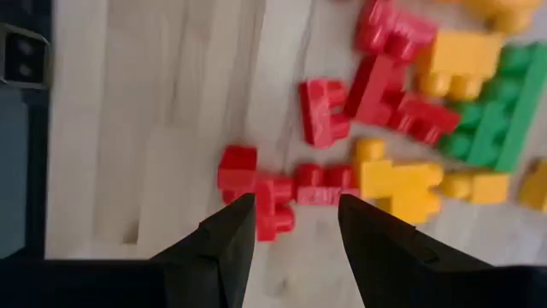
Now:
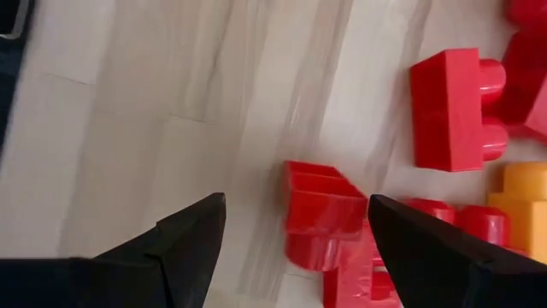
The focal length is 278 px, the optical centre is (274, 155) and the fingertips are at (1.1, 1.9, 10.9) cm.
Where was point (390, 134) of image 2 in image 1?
[289, 125]
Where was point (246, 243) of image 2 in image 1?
[205, 205]
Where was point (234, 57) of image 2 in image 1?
[187, 84]
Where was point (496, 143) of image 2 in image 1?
[340, 130]
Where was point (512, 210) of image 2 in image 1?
[354, 166]
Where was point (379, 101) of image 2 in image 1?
[281, 105]
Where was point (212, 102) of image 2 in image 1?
[176, 114]
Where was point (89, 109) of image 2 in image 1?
[98, 124]
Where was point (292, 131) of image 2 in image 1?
[228, 129]
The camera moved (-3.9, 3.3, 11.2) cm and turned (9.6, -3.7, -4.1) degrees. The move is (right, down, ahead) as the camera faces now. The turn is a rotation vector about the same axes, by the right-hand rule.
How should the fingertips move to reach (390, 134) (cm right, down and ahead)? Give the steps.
Match in image 1: (289, 125)
Lens distortion: small
Without the rotation = (289, 125) rotated by (-9.6, 3.7, 4.1) degrees = (307, 173)
Shift in x = 307 − 390 = -83 px
Pixels from centre = 307 − 274 = 33 px
Depth = (focal length × move right − pixels from centre × move ahead) / shift = (278 × (-3.9) − 33 × 11.2) / (-83) = (-1084.2 − 369.6) / (-83) = -1453.8 / (-83) = 17.5 cm
Right of the camera = (x − centre x) × depth / focal length = (390 − 274) × 17.5 / 278 = 7.3 cm
Down from the camera = (y − centre y) × depth / focal length = (134 − 155) × 17.5 / 278 = -1.3 cm
Offset = (right, down, depth) − fingertips = (7.3, -1.3, 17.5) − (1.1, 1.9, 10.9) = (6.2, -3.2, 6.6) cm
Would the fingertips close on that exact spot? no
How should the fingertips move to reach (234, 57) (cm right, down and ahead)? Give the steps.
Match in image 1: (187, 84)
Lens distortion: small
Without the rotation = (187, 84) rotated by (-9.6, 3.7, 4.1) degrees = (212, 128)
Shift in y = 128 − 57 = 71 px
Pixels from centre = 128 − 155 = -27 px
Depth = (focal length × move down − pixels from centre × move ahead) / shift = (278 × 3.3 − (-27) × 11.2) / 71 = (917.4 − (-302.4)) / 71 = 1219.8 / 71 = 17.2 cm
Right of the camera = (x − centre x) × depth / focal length = (234 − 274) × 17.2 / 278 = -2.5 cm
Down from the camera = (y − centre y) × depth / focal length = (57 − 155) × 17.2 / 278 = -6.1 cm
Offset = (right, down, depth) − fingertips = (-2.5, -6.1, 17.2) − (1.1, 1.9, 10.9) = (-3.6, -8.0, 6.3) cm
Would the fingertips close on that exact spot? no
